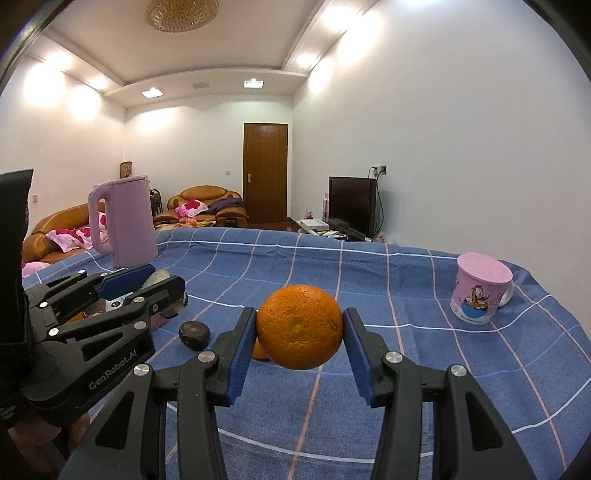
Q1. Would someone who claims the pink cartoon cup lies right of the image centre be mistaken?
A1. No

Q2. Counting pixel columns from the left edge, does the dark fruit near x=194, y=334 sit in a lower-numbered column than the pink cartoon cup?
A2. Yes

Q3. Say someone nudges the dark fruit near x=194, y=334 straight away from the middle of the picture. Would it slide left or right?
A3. Left

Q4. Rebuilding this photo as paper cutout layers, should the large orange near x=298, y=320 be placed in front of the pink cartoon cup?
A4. Yes

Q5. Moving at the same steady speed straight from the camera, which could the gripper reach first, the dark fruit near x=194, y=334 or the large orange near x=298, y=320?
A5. The large orange

